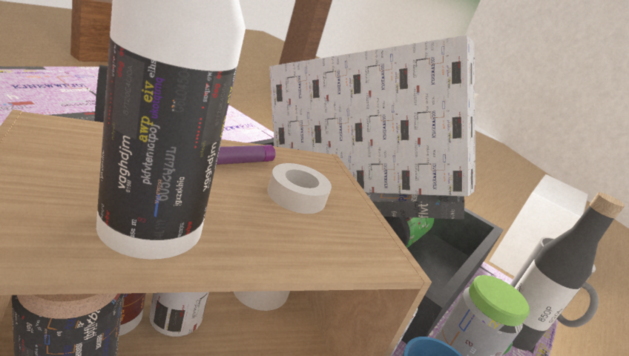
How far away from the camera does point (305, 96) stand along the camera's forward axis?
2.191 feet

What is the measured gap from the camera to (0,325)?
0.365 metres

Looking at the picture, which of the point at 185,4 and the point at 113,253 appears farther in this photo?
the point at 113,253

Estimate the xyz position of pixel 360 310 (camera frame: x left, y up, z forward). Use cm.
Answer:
(-4.4, -12.9, 39.8)

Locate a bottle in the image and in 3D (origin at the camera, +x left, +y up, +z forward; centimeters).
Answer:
(563, 269), at (-30.6, -11.3, 50.2)

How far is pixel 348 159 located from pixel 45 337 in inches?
18.10

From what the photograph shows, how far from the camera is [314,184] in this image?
0.381 metres

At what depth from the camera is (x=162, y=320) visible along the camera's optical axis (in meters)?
0.395

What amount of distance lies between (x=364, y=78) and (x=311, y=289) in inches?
16.02

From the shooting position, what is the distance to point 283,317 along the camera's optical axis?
47.3 centimetres

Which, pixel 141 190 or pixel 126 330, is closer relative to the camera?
pixel 141 190

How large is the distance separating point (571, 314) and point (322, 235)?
2188 mm

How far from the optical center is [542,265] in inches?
20.55

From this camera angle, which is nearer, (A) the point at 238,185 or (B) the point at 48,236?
(B) the point at 48,236

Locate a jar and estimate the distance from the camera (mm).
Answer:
[485,318], 388 mm

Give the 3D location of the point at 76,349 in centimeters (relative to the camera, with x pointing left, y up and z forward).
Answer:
(16.1, -11.6, 27.7)

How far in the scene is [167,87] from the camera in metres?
0.203

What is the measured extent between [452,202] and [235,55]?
439 millimetres

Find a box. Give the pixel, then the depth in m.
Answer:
(386, 114), 0.601 m

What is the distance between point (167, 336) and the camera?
0.406m
